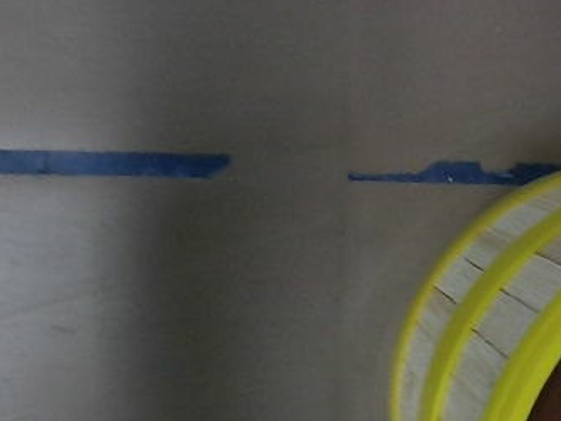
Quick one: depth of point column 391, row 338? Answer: 0.360 m
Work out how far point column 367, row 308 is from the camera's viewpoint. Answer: 0.357 m
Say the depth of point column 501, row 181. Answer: 0.353 m
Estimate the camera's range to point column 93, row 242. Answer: 0.344 m
